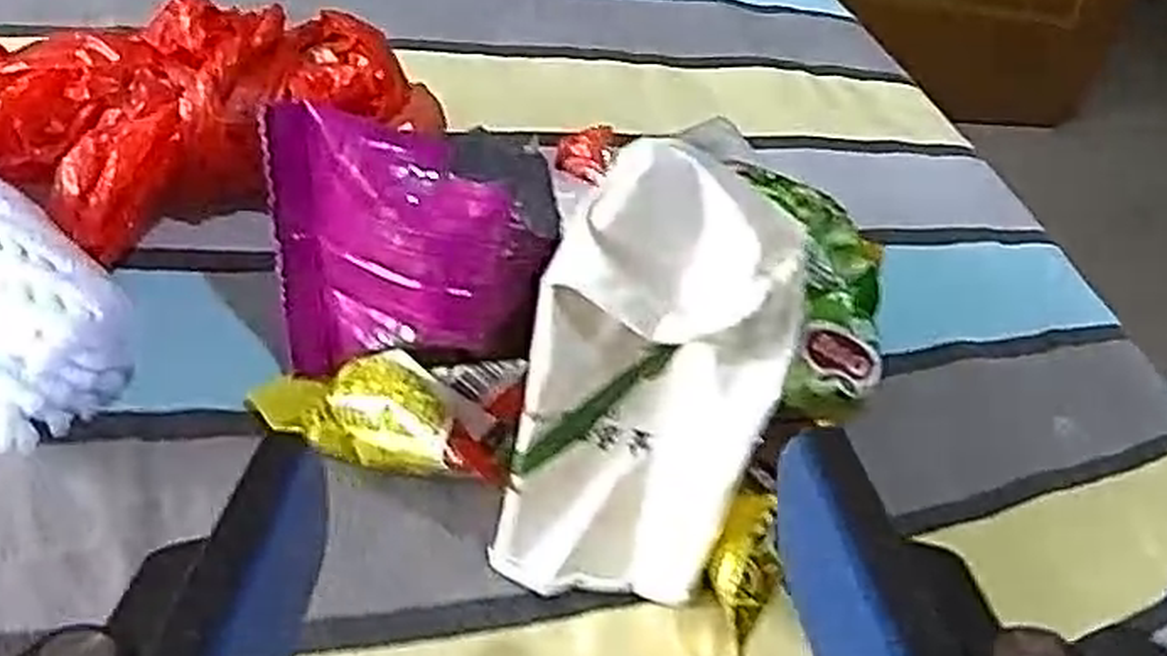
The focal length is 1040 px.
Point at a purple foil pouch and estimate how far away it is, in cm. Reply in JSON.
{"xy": [402, 245], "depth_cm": 20.3}
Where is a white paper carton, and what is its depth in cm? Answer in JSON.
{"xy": [648, 354], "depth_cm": 18.5}
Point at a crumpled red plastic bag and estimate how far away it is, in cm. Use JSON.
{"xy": [159, 103], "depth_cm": 23.2}
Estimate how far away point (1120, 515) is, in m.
0.259
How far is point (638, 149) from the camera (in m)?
0.176
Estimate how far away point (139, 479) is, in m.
0.194
